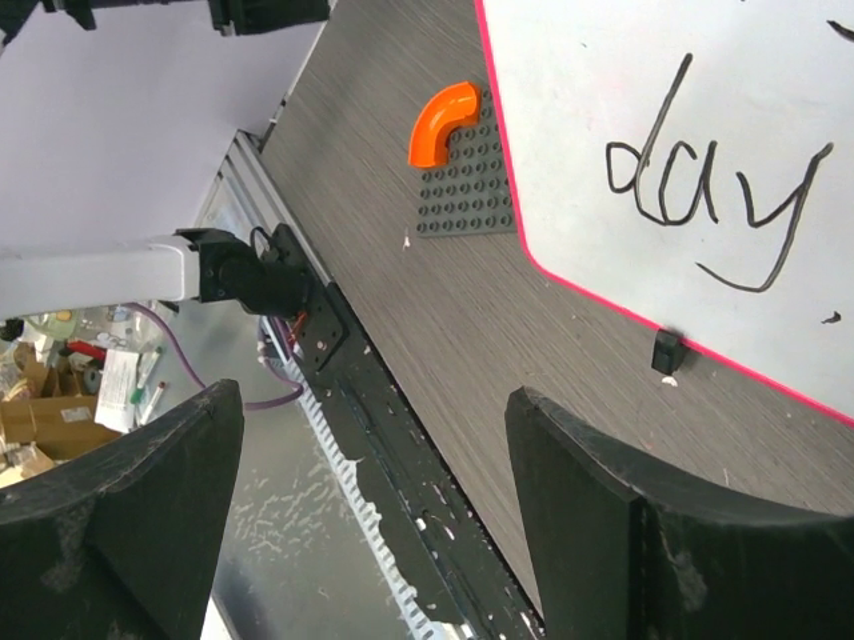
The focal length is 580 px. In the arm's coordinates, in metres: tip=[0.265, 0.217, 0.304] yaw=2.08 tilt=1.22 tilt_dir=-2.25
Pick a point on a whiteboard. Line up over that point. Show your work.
Whiteboard: pixel (731, 127)
Spot straight below the gripper: (718, 418)
Gap right in the picture ≈ 0.055 m
Gap up in the picture ≈ 0.116 m
Picture right, in the arm's axes = (cos(yaw), sin(yaw)) = (cos(2.08), sin(2.08)) = (-0.487, 0.873)
Picture up, in the arm's axes = (-sin(yaw), cos(yaw)) = (-0.873, -0.487)
Move = gap right × picture right + gap up × picture up = 0.055 × (-0.487, 0.873) + 0.116 × (-0.873, -0.487) = (-0.128, -0.008) m
Target = tip + move = (0.265, 0.217) + (-0.128, -0.008) = (0.137, 0.209) m
Distance to move = √((-0.128)² + (-0.008)²) = 0.128 m
Already lined up (within 0.02 m)? 0.128 ≥ 0.02, so no
